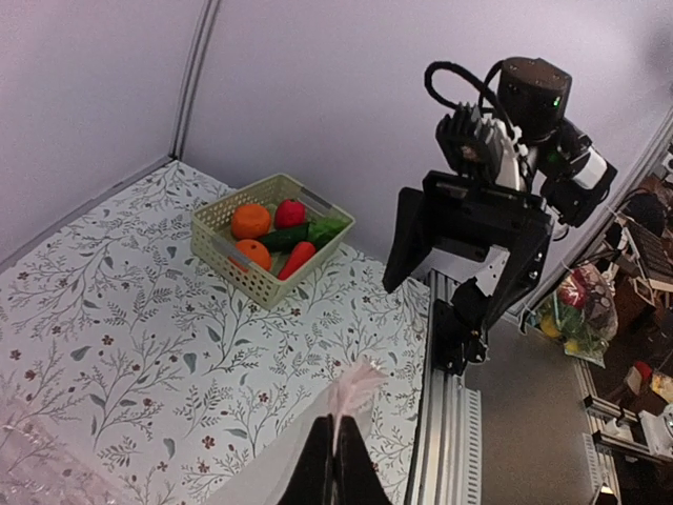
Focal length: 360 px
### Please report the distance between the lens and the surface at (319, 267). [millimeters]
729 millimeters

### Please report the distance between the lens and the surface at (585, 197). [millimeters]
459 millimeters

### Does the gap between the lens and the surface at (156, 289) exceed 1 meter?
No

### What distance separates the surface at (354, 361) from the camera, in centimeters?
57.9 centimeters

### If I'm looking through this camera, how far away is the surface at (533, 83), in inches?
9.0 inches

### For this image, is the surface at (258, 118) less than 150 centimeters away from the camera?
Yes

